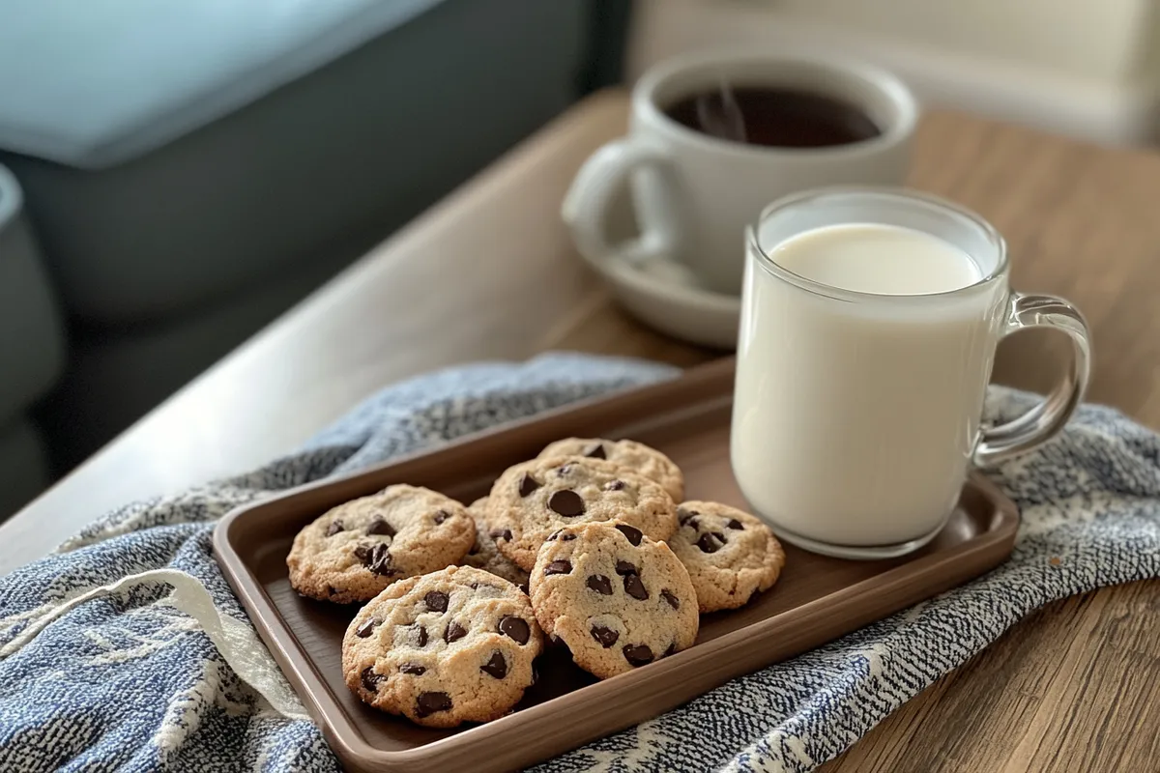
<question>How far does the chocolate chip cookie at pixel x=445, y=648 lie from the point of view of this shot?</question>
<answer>54.9 cm</answer>
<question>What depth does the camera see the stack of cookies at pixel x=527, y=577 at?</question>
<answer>58.4 cm</answer>
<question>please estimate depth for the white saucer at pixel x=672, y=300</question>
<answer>75.4 cm</answer>
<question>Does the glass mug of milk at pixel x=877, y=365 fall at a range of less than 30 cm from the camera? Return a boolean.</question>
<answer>false</answer>
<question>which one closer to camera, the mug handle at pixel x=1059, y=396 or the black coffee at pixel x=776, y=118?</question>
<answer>the mug handle</answer>
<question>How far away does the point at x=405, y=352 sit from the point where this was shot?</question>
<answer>76.8 cm</answer>
